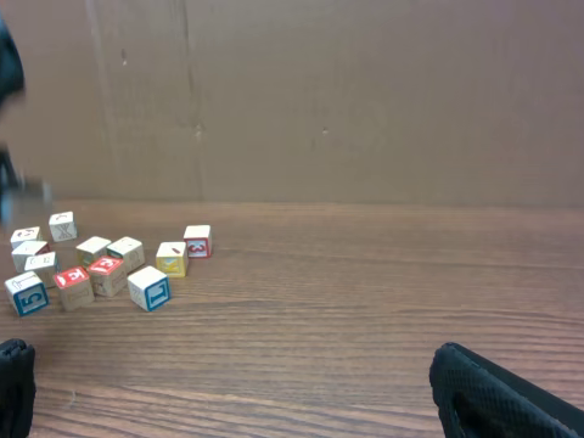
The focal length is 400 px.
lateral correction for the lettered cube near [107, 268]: left
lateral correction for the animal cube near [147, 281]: left
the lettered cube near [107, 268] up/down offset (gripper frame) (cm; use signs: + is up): -15.3
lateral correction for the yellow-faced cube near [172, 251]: left
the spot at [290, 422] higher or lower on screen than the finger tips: lower
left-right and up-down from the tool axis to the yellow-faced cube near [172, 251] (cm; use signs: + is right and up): -8.3, -15.1
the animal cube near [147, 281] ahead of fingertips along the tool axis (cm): 26.1
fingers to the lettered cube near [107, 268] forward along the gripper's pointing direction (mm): 287
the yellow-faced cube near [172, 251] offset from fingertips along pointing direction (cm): 32.1
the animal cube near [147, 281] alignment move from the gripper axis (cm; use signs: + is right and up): -9.8, -15.2
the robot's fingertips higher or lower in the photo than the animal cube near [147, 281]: lower
